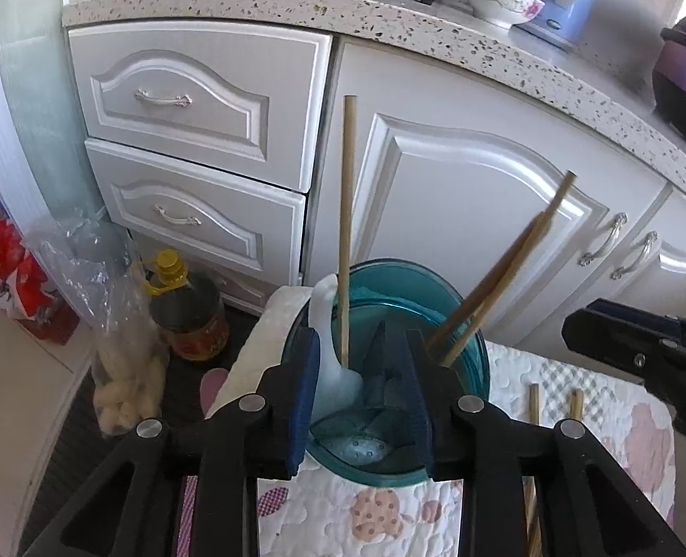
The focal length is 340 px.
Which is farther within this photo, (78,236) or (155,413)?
(155,413)

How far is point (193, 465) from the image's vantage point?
0.227 ft

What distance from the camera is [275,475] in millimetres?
70

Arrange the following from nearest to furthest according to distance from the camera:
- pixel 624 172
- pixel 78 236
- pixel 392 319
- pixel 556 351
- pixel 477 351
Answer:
pixel 477 351
pixel 392 319
pixel 624 172
pixel 78 236
pixel 556 351

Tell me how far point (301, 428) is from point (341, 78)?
35.6 cm

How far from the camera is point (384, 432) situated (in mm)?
182

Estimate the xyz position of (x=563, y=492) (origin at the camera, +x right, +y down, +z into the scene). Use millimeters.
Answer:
(44, 44, 49)

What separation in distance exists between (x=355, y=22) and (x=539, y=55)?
188mm

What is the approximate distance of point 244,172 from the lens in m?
0.447

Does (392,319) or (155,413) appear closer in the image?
(392,319)

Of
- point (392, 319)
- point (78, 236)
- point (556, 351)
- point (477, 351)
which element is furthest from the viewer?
point (556, 351)

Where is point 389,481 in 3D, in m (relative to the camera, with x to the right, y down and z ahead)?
(0.023, 0.104, 0.152)

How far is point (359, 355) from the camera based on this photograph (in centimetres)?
22.0

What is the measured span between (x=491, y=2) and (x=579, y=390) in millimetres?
488

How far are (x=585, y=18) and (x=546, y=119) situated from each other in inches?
14.77

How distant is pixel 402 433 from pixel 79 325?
0.972 meters

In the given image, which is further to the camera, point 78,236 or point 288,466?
point 78,236

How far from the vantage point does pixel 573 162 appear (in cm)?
31.2

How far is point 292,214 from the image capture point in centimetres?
46.2

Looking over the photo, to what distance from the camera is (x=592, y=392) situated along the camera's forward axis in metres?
0.318

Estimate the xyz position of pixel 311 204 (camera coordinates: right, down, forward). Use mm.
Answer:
(-47, -109, 498)

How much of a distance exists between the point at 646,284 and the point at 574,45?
444 mm

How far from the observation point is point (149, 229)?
0.595 meters
